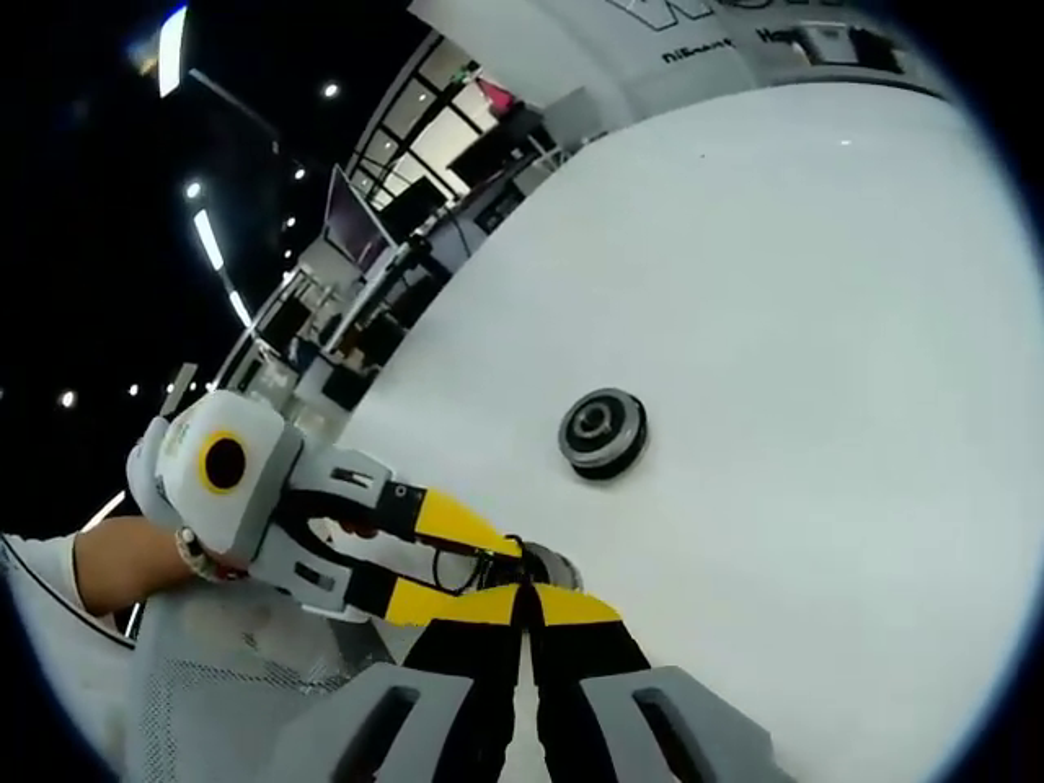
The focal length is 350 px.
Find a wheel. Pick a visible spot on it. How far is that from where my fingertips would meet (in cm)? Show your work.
Where the fingertips would meet: at (536, 572), depth ~ 12.5 cm
Wheel: at (604, 431), depth ~ 15.2 cm
Ahead = object depth - fingertip depth = 15.2 - 12.5 = 2.7 cm
Right of the fingertips ~ 3.1 cm
Down from the fingertips ~ -5.4 cm
Total distance = sqrt(ahead**2 + right**2 + down**2) = sqrt(2.7**2 + 3.1**2 + (-5.4)**2) = 6.8 cm
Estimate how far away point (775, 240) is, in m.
0.167
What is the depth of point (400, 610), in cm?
11.8
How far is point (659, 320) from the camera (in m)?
0.200
